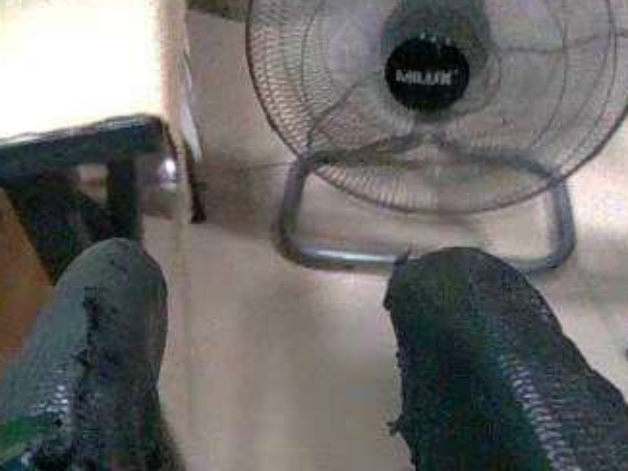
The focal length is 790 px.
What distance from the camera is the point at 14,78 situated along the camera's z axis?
315 millimetres

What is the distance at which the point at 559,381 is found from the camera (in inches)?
2.78

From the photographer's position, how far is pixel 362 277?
1.031 metres

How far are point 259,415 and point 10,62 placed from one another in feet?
2.156

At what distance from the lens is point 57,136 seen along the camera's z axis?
295 mm

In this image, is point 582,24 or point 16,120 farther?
point 582,24

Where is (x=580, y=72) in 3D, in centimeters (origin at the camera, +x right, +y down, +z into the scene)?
(28.9, -17.9, 88.4)

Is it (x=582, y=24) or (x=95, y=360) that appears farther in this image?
(x=582, y=24)

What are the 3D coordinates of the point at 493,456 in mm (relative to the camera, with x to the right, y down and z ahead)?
(15, 19, 69)

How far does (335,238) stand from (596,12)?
0.421m

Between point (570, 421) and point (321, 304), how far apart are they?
941 millimetres

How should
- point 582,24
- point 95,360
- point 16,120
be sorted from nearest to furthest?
point 95,360 → point 16,120 → point 582,24

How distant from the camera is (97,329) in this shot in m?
0.072

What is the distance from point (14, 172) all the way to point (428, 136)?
0.709 meters

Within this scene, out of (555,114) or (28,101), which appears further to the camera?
(555,114)

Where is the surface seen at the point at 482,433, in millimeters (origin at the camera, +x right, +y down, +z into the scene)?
(15, 18, 72)

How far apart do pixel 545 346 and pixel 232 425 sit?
866mm

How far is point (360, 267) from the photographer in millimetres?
1032

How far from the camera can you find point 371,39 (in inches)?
34.90

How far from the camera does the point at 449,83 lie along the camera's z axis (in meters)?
0.891

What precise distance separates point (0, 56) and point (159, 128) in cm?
8.7

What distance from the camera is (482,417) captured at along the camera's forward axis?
0.235 ft

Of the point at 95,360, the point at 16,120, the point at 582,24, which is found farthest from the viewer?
the point at 582,24
